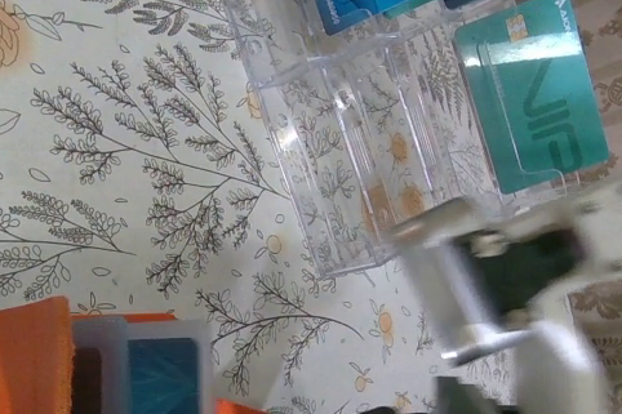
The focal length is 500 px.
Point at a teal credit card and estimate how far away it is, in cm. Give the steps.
Pixel: (521, 54)
Edges: (509, 10), (559, 176)
Size in the image = sqrt((559 - 509)^2 + (176 - 10)^2) = 173 px
Real size: about 8.4 cm
Depth = focal length * real size / size in the image = 500 * 8.4 / 173 = 24.3 cm
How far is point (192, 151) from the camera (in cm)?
20.8
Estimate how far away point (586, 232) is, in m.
0.116
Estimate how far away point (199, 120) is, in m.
0.212
